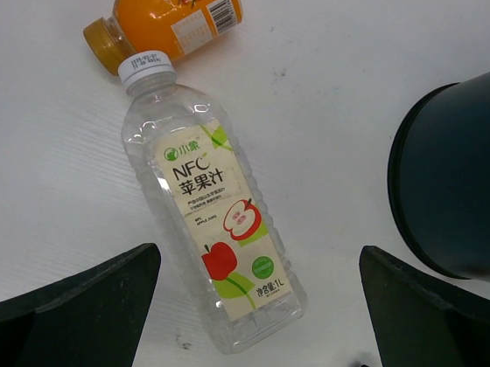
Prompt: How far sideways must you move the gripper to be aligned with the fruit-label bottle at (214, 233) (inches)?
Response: 1.3 inches to the left.

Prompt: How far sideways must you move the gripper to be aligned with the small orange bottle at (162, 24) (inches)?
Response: 2.9 inches to the left.

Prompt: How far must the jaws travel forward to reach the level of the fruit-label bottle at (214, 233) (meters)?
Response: Roughly 0.056 meters.

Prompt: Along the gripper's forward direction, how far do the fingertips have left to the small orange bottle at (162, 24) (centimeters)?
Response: Roughly 17.9 centimeters.

